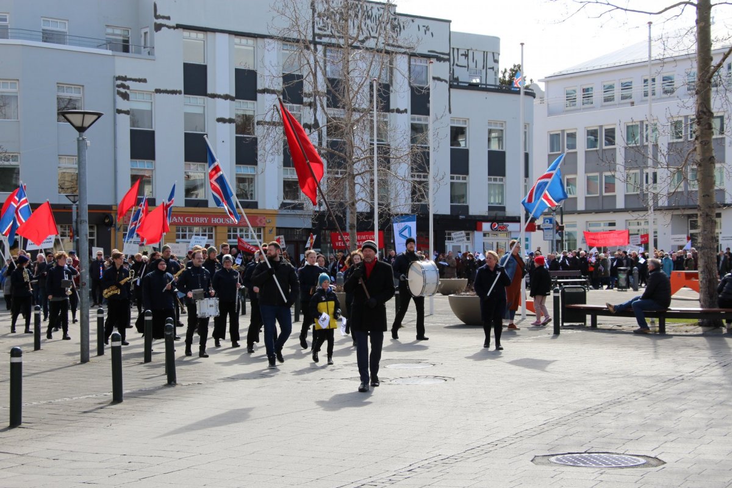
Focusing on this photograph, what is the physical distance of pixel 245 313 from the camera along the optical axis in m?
25.8

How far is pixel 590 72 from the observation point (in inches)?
2598

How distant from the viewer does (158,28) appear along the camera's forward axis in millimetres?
44219

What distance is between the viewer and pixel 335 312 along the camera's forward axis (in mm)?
14258

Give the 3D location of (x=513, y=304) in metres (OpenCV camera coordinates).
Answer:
(3.39, 1.38, 20.09)

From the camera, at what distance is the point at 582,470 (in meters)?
6.76

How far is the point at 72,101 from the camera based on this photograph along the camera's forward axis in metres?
42.5

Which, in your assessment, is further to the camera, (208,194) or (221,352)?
(208,194)

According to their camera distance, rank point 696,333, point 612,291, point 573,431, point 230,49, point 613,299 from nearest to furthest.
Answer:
point 573,431
point 696,333
point 613,299
point 612,291
point 230,49

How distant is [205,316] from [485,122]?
41033mm

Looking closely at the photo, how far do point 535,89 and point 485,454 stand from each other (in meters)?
61.8

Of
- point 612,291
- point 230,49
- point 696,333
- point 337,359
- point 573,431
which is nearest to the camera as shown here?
point 573,431

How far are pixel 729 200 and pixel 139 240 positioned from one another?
39.4m

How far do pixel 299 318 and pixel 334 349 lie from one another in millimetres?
7144

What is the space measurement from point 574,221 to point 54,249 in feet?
135

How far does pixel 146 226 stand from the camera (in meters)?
28.6

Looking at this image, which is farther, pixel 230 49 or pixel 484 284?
pixel 230 49

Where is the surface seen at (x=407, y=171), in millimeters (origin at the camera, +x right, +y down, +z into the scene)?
(2106, -3728, 44906)

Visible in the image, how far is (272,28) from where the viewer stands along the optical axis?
4650cm

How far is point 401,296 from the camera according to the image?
1781cm

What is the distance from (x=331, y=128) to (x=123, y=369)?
24.8 m

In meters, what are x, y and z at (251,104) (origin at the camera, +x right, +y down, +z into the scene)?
(-6.16, -7.50, 47.06)

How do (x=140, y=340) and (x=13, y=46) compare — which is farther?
(x=13, y=46)
